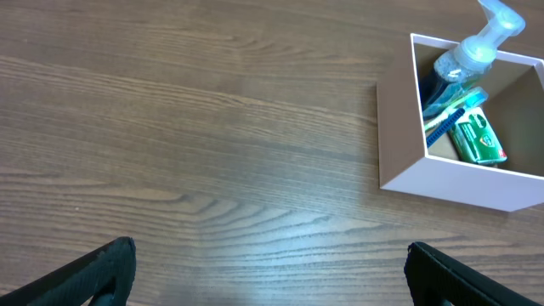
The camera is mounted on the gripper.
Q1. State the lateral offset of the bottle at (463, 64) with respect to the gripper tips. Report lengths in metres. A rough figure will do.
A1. 0.23 meters right

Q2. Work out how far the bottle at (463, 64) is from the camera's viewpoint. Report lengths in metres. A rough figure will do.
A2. 0.33 meters

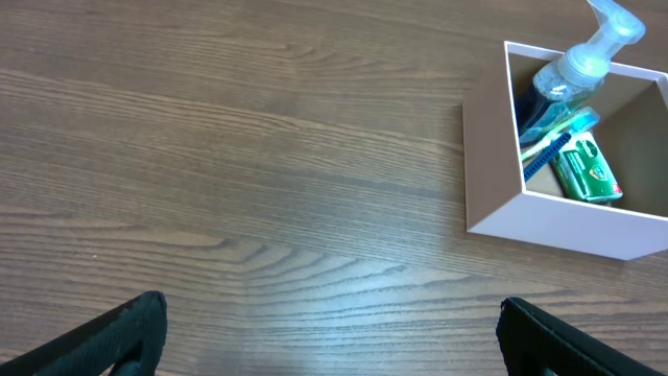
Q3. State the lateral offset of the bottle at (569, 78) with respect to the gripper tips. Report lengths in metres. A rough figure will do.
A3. 0.23 meters right

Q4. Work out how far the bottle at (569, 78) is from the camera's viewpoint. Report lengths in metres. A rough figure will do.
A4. 0.33 meters

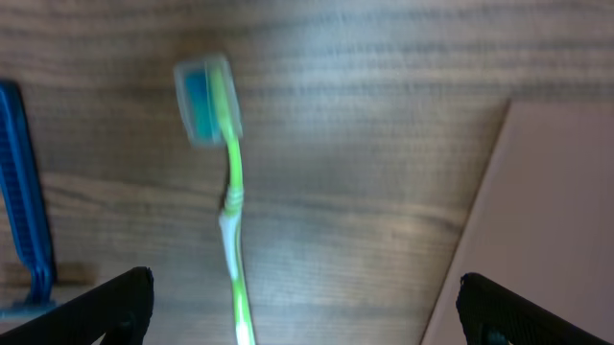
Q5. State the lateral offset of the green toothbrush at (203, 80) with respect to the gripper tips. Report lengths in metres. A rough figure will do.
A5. 0.04 meters left

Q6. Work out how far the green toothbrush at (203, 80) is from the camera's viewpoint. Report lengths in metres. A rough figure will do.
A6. 0.13 meters

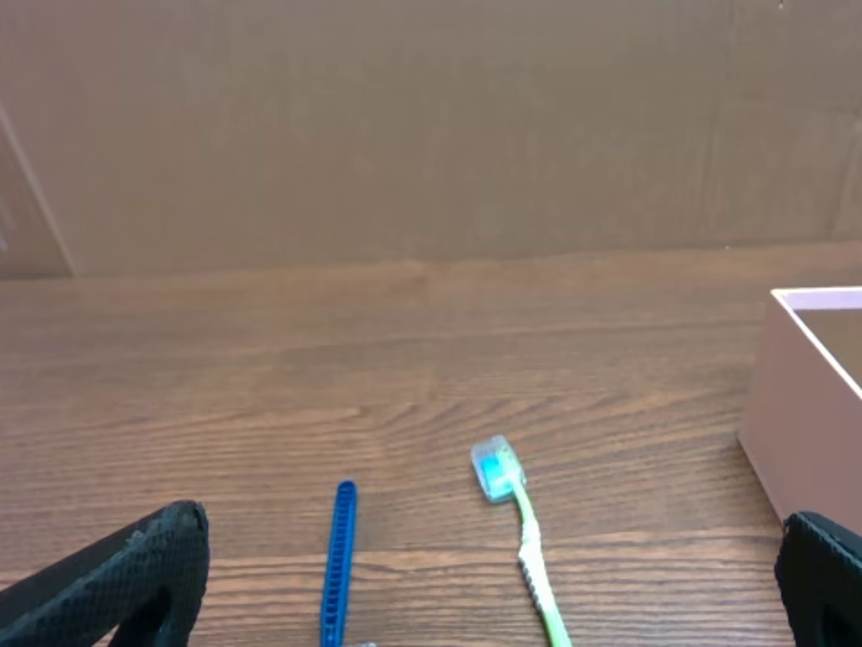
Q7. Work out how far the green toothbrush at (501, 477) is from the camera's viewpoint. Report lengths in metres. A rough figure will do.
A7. 0.32 meters

